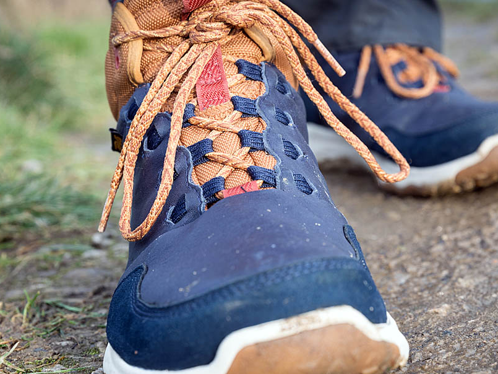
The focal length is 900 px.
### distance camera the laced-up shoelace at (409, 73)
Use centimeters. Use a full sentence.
From where the picture was taken, the laced-up shoelace at (409, 73) is about 58.2 centimeters away.

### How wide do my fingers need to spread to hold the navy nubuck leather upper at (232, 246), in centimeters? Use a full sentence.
The width across the navy nubuck leather upper at (232, 246) works out to 10.3 centimeters.

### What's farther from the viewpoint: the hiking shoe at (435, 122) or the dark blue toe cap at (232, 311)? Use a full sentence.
Depth comparison of the hiking shoe at (435, 122) and the dark blue toe cap at (232, 311): the farther is the hiking shoe.

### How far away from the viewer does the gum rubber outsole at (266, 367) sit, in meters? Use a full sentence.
The z-distance from the camera to the gum rubber outsole at (266, 367) is 0.308 meters.

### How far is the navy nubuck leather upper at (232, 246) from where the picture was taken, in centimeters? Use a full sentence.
The navy nubuck leather upper at (232, 246) is at a depth of 33.6 centimeters.

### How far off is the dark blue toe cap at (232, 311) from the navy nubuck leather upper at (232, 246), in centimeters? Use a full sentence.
Measured in 3D, the distance from the navy nubuck leather upper at (232, 246) to the dark blue toe cap at (232, 311) is 3.1 centimeters.

